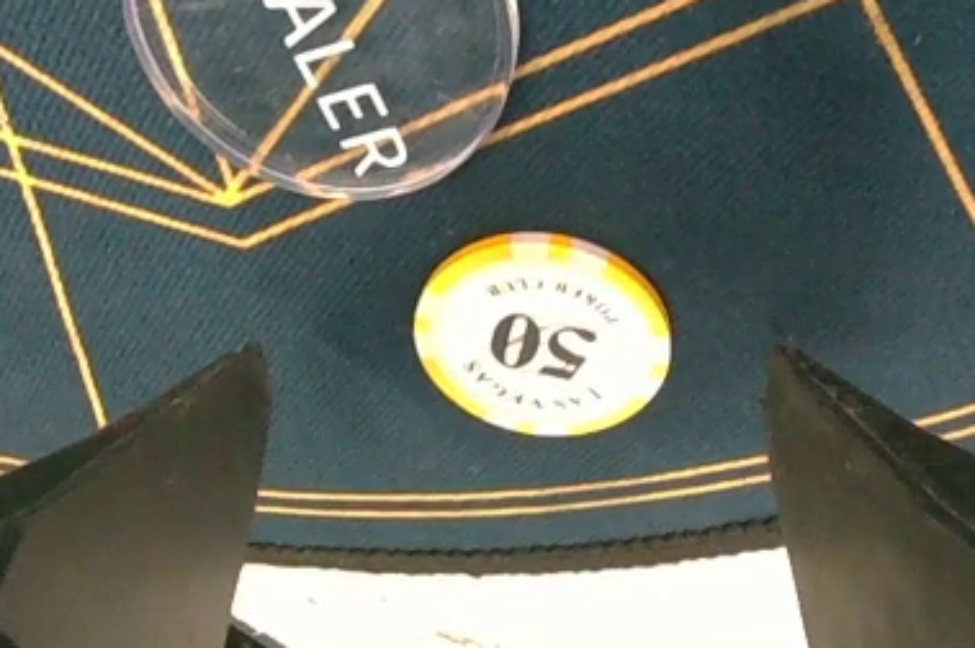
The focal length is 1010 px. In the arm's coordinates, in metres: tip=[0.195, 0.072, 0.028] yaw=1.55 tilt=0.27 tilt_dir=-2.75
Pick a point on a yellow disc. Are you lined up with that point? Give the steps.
Yellow disc: at (541, 335)
Where the gripper would land: (522, 330)
Offset right in the image: about 0.003 m
Offset up in the image: about -0.001 m
Image right, in the arm's axes = (cos(yaw), sin(yaw)) = (cos(1.55), sin(1.55)) = (0.021, 1.000)
Image up, in the arm's axes = (-sin(yaw), cos(yaw)) = (-1.000, 0.021)
Move = offset right * image right + offset up * image up = 0.003 * (0.021, 1.000) + (-0.001) * (-1.000, 0.021) = (0.001, 0.003) m
New position = tip + move = (0.195, 0.072) + (0.001, 0.003) = (0.196, 0.075) m
Length of the move = sqrt(0.001^2 + 0.003^2) = 0.003 m
Lined up (within 0.02 m)? 0.003 < 0.02, so yes
